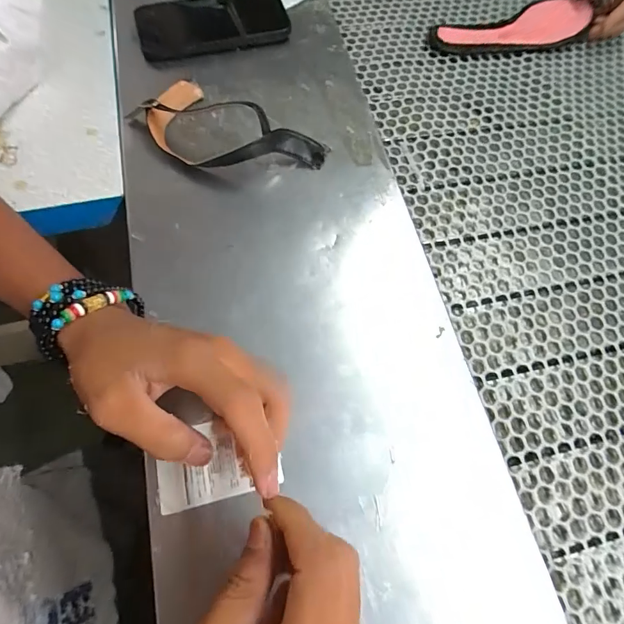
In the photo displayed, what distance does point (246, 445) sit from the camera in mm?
183

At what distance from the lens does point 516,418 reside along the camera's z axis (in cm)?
31.7

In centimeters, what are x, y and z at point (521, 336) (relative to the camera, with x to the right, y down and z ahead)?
(18.6, 2.2, 34.4)

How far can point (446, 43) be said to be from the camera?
0.483 m

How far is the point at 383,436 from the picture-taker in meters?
0.278

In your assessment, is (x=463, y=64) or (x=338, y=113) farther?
(x=463, y=64)

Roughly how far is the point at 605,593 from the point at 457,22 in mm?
644

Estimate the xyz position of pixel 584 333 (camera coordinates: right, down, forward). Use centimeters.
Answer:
(24.7, 1.9, 35.0)

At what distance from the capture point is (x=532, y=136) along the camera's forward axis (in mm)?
431

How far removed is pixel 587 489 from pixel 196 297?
342 mm

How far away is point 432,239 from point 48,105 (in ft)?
1.313

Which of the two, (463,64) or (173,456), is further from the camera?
(463,64)

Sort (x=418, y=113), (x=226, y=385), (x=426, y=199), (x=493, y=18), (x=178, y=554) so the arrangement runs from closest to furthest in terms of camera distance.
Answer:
(x=226, y=385), (x=178, y=554), (x=426, y=199), (x=418, y=113), (x=493, y=18)

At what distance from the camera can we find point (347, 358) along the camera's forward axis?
11.64 inches

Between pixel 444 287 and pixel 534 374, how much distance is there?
106mm

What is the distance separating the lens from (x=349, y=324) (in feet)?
0.998

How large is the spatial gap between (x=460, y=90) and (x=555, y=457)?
40.5 cm

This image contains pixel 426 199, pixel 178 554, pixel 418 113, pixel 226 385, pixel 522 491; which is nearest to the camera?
pixel 226 385

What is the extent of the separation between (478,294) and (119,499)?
380 mm

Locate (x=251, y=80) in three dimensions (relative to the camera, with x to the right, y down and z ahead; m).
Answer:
(-0.062, -0.240, 0.395)

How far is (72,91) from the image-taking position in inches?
15.01

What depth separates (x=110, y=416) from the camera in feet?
0.651
